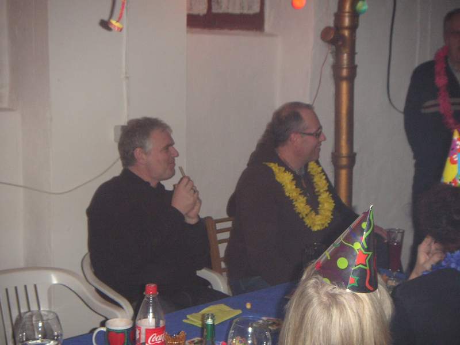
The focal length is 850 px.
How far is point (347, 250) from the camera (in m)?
1.511
